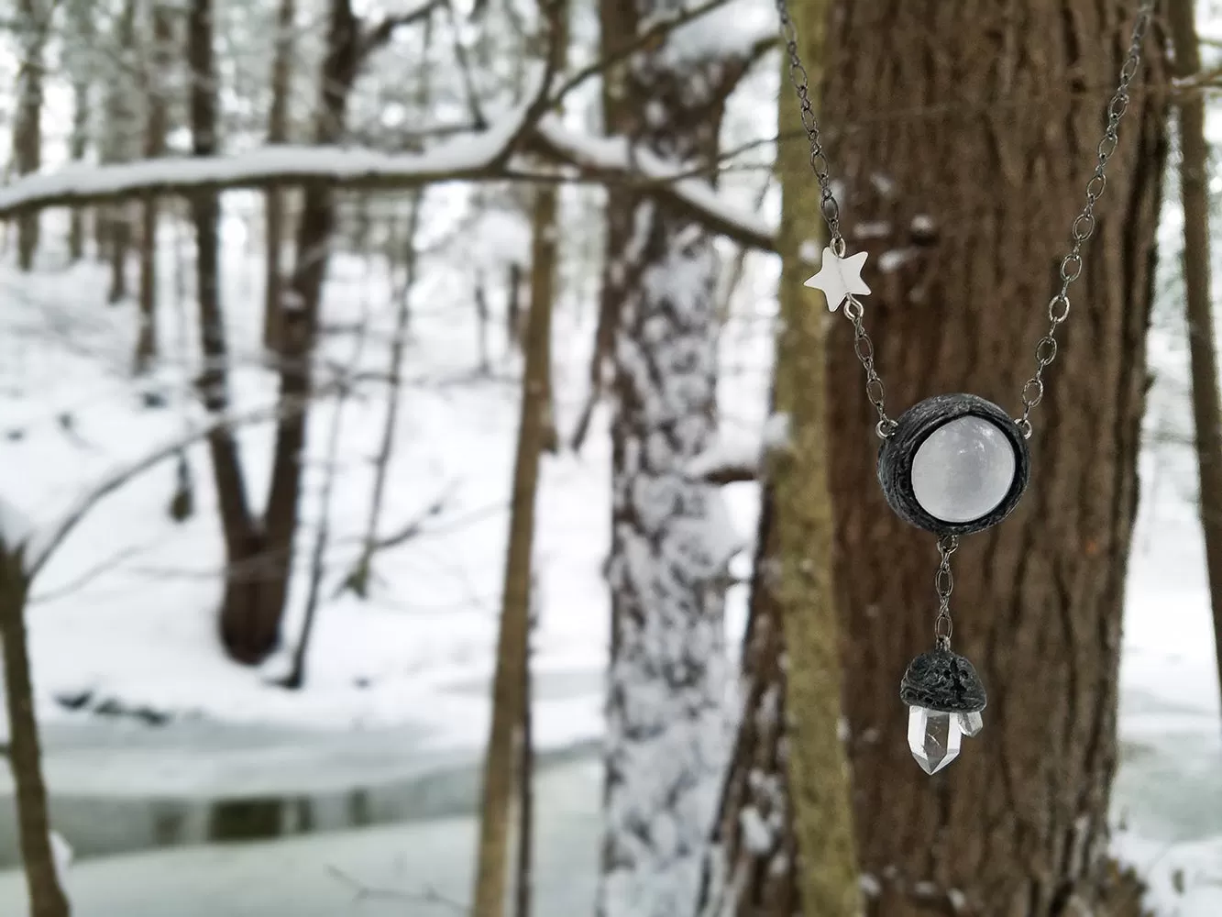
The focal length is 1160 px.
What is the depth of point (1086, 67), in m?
0.274
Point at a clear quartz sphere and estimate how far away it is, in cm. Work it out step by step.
Location: (963, 469)
Edge pixels: (925, 510), (1000, 429)
Span in pixels = √((1000 − 925)² + (510 − 429)²) = 110 px
Actual span ≈ 1.7 cm
Distance = focal length × actual span / span in pixels = 1160 × 1.7 / 110 = 17.9 cm
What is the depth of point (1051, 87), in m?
0.272
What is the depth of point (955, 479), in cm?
17.7
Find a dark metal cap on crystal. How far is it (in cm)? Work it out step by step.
Location: (942, 684)
Edge pixels: (905, 675), (987, 696)
Span in pixels = √((987 − 905)² + (696 − 675)²) = 85 px
Actual span ≈ 1.4 cm
Distance = focal length × actual span / span in pixels = 1160 × 1.4 / 85 = 19.1 cm
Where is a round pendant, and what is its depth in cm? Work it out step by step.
Location: (954, 465)
Edge pixels: (879, 477), (1029, 453)
Span in pixels = √((1029 − 879)² + (477 − 453)²) = 152 px
Actual span ≈ 2.4 cm
Distance = focal length × actual span / span in pixels = 1160 × 2.4 / 152 = 18.3 cm
